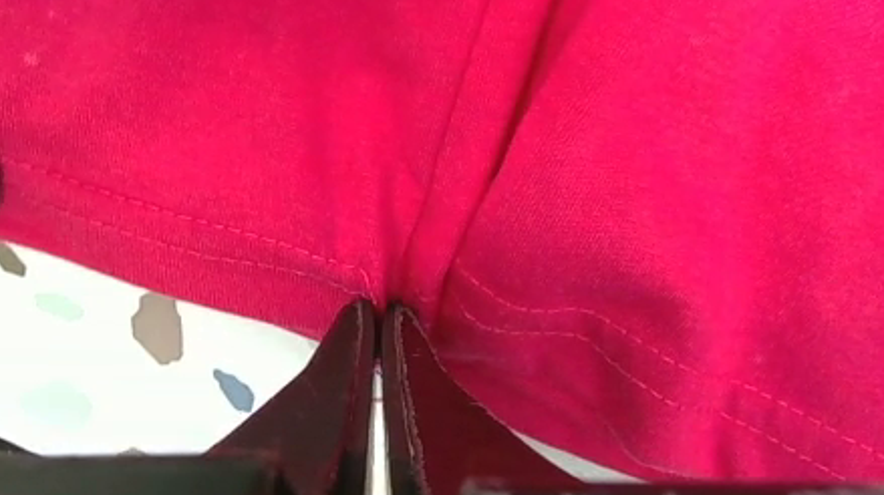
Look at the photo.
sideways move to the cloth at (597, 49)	3.2 centimeters to the right
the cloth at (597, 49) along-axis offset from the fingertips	1.3 centimeters
